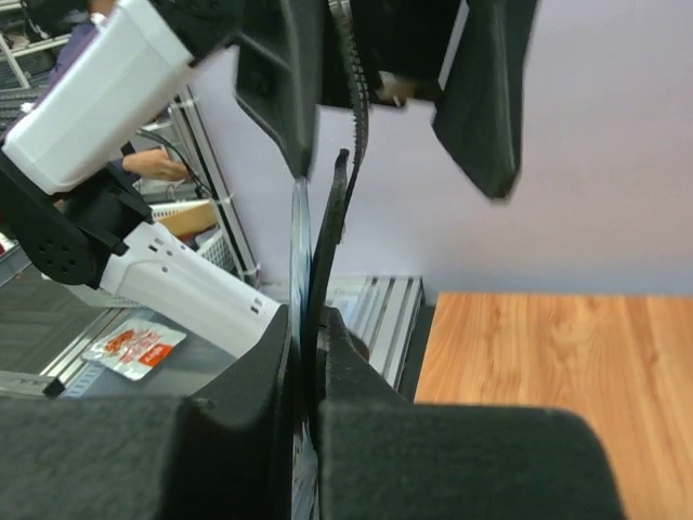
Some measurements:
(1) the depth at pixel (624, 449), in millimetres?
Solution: roughly 453mm
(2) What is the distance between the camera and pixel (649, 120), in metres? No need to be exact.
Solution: roughly 0.53m
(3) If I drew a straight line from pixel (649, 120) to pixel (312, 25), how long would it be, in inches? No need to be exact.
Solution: roughly 21in
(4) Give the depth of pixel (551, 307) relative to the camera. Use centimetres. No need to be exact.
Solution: roughly 63cm
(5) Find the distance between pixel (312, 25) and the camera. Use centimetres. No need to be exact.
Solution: roughly 14cm
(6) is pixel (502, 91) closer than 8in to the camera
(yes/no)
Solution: yes
